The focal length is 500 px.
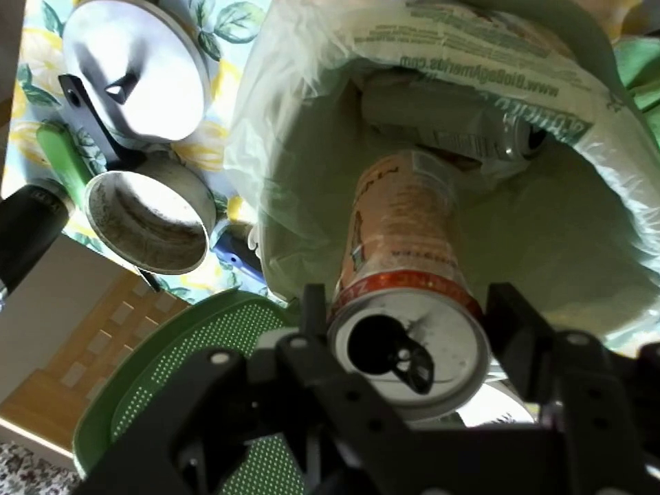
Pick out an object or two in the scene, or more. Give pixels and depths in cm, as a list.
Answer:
- pan [150, 226]: 70.0 cm
- orange can [405, 220]: 18.6 cm
- lid [150, 89]: 52.6 cm

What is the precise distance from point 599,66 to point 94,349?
0.901 metres

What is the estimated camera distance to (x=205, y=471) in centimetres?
9.9

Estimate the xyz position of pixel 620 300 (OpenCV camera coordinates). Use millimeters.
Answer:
(194, 35, 342)

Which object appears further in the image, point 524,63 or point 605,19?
point 605,19

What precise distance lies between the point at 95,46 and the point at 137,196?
20.8 centimetres

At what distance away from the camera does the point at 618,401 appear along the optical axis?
0.094 metres

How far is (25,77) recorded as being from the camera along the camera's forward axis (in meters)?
0.583

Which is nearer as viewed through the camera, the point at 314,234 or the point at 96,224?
the point at 314,234

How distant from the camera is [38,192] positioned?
0.679m

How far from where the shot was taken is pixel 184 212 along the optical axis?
660 mm

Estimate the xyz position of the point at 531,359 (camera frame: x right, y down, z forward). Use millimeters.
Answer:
(53, 29, 134)

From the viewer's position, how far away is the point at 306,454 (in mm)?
107

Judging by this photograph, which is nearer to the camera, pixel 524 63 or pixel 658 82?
pixel 524 63

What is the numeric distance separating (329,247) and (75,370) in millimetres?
732

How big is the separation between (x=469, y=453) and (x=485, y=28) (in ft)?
0.773

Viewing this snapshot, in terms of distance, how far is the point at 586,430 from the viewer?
3.38 inches

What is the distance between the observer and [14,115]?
632 mm
